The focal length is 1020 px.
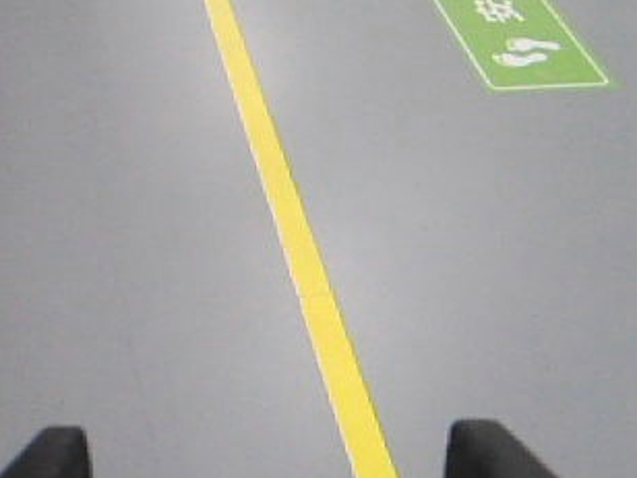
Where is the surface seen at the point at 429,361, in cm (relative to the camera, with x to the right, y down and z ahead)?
(15.9, 17.6, 148.1)

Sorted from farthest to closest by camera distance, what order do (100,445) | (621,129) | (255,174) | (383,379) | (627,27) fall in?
(627,27), (621,129), (255,174), (383,379), (100,445)

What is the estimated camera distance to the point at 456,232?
1707mm

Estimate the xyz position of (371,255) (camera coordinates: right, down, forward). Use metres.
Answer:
(0.084, 0.027, 1.635)

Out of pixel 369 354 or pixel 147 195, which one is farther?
pixel 147 195

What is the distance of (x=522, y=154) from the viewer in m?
1.900

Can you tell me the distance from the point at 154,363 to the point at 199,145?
516 mm

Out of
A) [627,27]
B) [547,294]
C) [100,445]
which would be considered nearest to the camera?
[100,445]

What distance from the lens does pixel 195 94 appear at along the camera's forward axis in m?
1.918

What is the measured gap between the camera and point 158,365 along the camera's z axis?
1407mm

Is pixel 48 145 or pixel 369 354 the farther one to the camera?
pixel 48 145

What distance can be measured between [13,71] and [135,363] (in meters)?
0.765

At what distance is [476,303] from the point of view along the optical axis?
158.5cm

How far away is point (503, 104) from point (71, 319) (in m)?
0.987

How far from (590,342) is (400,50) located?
83.0 cm

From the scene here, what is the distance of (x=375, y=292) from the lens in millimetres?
1573

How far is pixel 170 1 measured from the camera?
85.33 inches

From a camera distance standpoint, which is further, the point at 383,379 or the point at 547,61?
the point at 547,61

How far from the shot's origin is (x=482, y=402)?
4.707 feet

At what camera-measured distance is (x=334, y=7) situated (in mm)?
2237

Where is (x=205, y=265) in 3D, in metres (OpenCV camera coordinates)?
(-0.174, 0.042, 1.569)

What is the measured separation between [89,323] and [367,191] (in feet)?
1.816

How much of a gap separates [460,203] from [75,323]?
0.695 m
